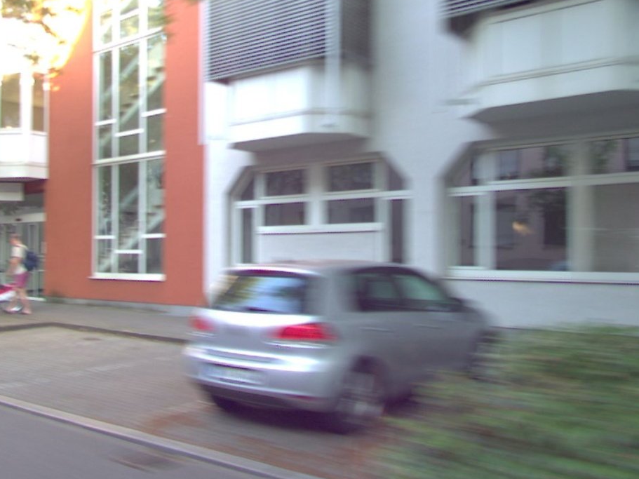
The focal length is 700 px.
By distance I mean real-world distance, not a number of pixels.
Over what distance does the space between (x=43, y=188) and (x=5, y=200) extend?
134 centimetres

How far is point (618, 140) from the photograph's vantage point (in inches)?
458

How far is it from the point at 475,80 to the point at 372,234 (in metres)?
3.34

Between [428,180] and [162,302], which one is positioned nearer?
[428,180]

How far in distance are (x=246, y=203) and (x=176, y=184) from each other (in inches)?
81.9

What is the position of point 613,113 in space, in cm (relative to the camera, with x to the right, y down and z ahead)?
(401, -169, 1014)

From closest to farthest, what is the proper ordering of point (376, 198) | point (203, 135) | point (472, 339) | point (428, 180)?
1. point (472, 339)
2. point (428, 180)
3. point (376, 198)
4. point (203, 135)

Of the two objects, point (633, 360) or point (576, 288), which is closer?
point (633, 360)

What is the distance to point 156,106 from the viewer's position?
55.6 feet

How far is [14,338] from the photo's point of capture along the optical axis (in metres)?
12.6

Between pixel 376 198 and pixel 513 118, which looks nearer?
pixel 513 118

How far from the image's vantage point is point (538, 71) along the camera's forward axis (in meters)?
9.54

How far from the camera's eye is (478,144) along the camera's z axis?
11.5m

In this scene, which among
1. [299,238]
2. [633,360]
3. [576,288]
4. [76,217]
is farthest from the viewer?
[76,217]

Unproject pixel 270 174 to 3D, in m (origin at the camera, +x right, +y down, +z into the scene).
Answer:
(-1.02, -1.27, 14.21)

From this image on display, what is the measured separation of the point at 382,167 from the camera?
47.5 ft

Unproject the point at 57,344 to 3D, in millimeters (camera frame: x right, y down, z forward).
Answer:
(-4552, 1782, 11737)

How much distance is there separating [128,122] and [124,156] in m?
1.91

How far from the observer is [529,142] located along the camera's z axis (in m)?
11.1

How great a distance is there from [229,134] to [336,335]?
914 centimetres

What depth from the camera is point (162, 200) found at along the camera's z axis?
15994mm

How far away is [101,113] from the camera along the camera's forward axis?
17.6 m

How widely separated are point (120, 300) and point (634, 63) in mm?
11924
